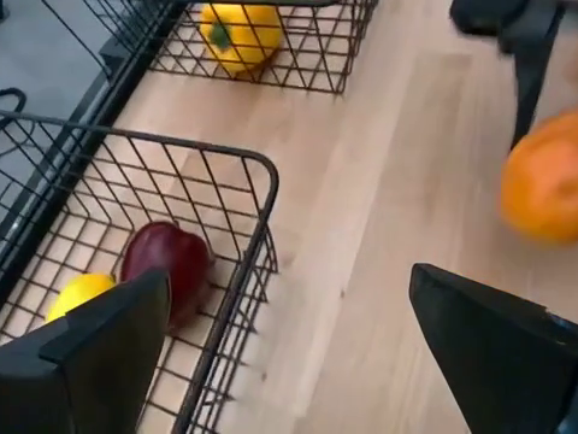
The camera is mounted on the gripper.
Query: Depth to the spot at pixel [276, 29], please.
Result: Around 39.6 centimeters.
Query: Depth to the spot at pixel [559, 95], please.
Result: Around 34.9 centimeters.
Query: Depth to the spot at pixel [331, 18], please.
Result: Around 43.2 centimeters.
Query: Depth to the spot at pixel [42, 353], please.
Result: Around 5.8 centimeters.
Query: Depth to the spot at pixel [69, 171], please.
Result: Around 38.4 centimeters.
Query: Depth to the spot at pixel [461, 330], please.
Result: Around 8.7 centimeters.
